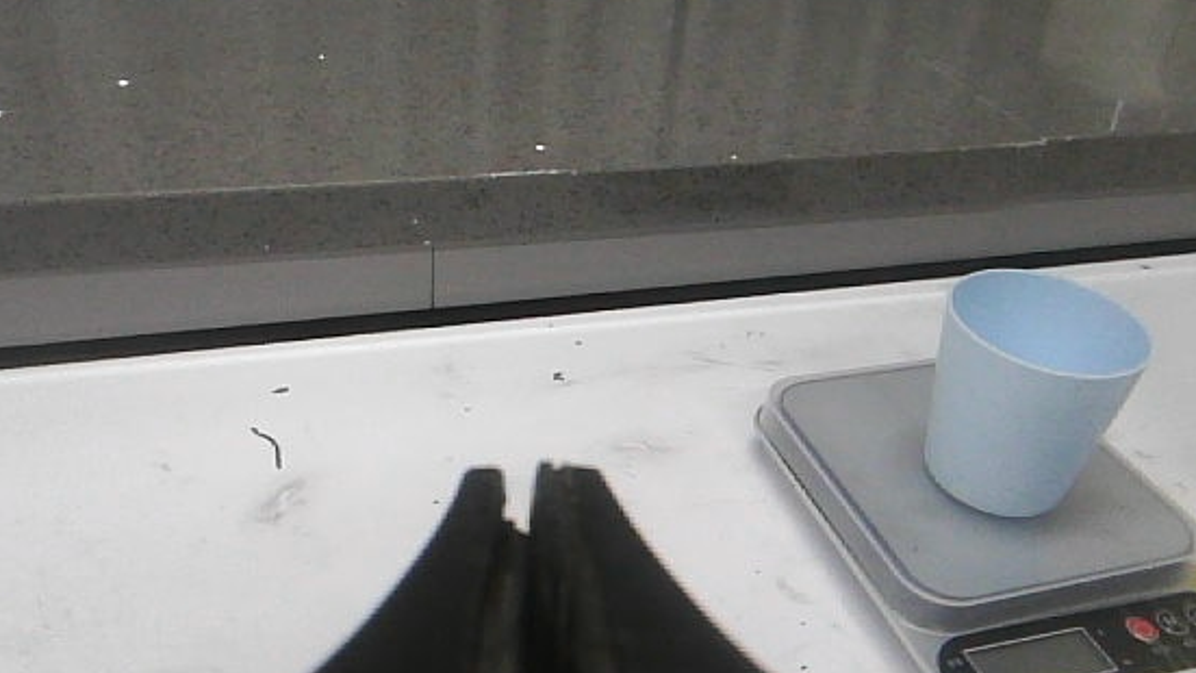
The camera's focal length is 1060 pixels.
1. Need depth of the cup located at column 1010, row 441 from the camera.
Depth: 16.4 in.
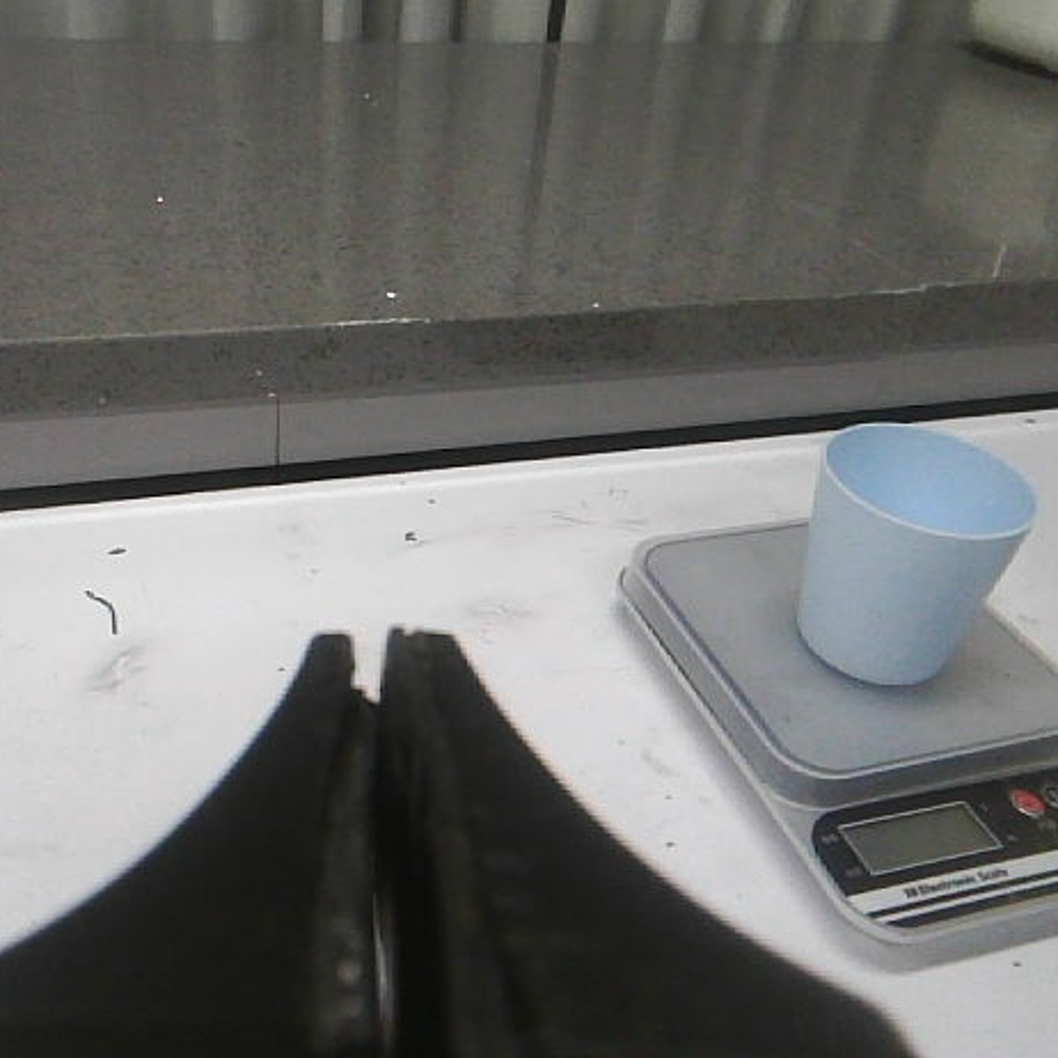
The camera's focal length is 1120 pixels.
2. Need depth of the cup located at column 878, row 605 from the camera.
Depth: 16.4 in.
